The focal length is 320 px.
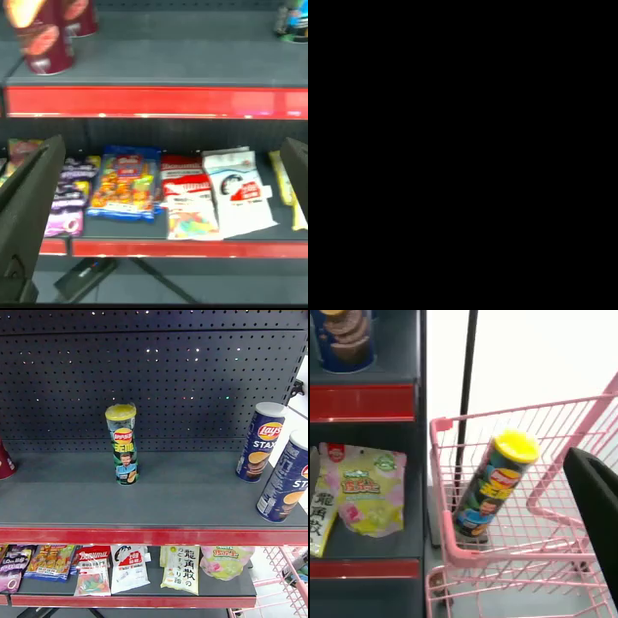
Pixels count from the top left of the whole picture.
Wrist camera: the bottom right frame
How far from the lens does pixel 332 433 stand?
0.745 meters

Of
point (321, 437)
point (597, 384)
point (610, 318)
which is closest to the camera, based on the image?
point (321, 437)

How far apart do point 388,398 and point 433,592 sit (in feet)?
2.628

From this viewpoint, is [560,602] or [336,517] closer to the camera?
[336,517]

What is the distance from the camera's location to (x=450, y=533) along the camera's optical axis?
0.451 meters

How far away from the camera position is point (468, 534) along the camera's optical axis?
577mm

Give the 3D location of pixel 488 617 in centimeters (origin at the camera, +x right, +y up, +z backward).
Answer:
(7.8, -51.5, -109.5)

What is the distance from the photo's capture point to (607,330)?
2.668 metres

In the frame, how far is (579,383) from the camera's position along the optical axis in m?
2.211

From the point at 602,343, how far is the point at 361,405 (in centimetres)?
260.2

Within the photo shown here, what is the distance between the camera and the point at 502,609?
112.1cm

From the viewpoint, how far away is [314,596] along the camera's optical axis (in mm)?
908

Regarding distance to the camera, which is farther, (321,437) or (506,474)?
(321,437)

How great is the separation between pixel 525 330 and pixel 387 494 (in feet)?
7.689

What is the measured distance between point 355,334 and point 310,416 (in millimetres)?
104

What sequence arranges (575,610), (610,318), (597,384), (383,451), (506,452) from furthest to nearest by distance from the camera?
1. (610,318)
2. (597,384)
3. (575,610)
4. (383,451)
5. (506,452)

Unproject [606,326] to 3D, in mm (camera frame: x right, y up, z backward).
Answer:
(1087, 1061, -2708)

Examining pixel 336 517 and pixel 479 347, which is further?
pixel 479 347

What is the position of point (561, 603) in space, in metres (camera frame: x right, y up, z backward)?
(0.334, -0.485, -1.180)

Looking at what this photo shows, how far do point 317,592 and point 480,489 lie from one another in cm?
70.9

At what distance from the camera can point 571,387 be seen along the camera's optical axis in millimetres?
2169

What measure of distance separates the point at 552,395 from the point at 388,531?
167.0 centimetres

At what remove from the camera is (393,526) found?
2.183ft
